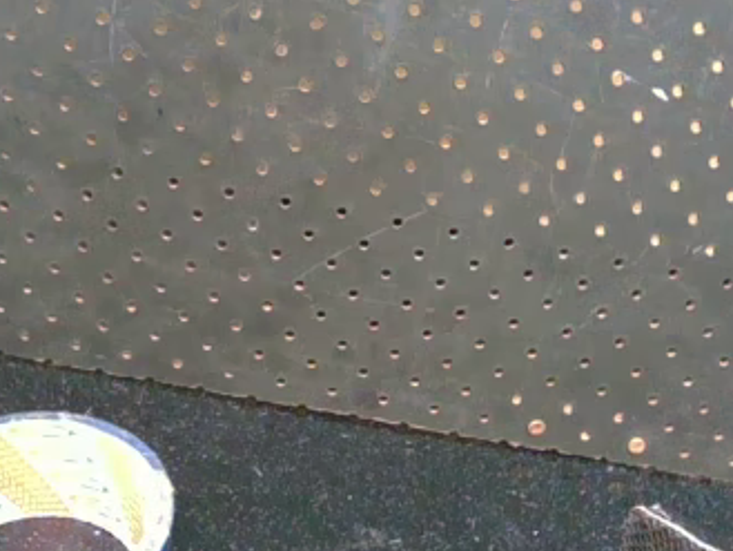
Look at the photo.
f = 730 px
In this picture, the tape roll seen at (25, 536) is left of the gripper or right?

left

What forward advance puts the fingertips level with the tape roll seen at (25, 536)? (Unit: cm) Roughly is fine. Digits only.

12

I'm the arm. In my wrist camera, how far is the tape roll seen at (25, 536) above or below where I'm pointing? (Unit: cm) Roughly is fine.

down by 13

